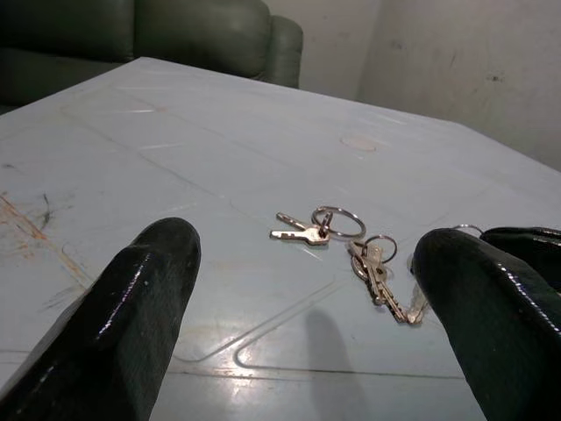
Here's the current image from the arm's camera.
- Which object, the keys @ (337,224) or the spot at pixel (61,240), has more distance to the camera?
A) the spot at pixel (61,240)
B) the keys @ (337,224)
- B) the keys @ (337,224)
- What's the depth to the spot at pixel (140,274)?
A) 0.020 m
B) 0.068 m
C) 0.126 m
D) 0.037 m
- B) 0.068 m
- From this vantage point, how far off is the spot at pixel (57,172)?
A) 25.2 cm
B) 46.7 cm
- A) 25.2 cm
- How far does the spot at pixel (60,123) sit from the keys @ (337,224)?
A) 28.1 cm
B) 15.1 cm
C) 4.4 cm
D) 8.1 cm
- A) 28.1 cm
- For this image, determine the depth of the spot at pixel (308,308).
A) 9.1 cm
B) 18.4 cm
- B) 18.4 cm
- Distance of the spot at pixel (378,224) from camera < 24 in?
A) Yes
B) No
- A) Yes
